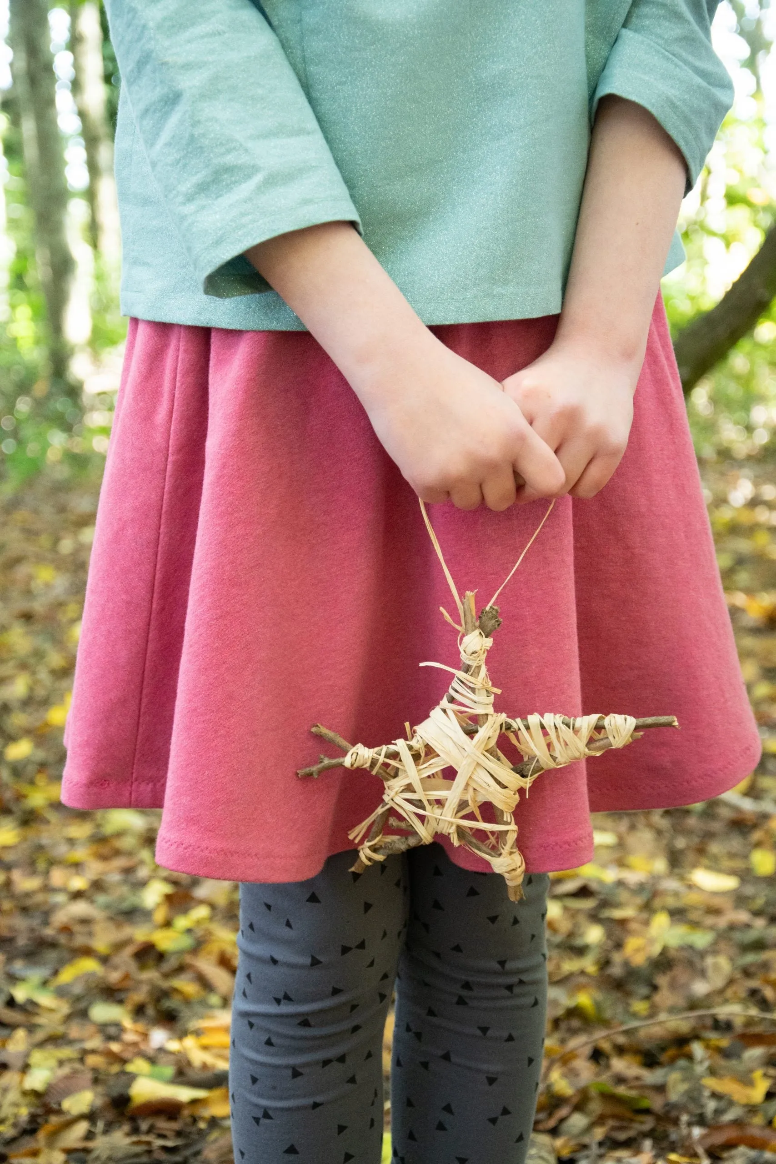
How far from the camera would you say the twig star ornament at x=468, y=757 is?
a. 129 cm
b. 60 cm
b
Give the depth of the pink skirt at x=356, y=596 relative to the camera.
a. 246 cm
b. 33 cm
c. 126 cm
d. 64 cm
d
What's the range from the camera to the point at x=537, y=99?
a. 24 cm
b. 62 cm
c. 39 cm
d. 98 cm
b
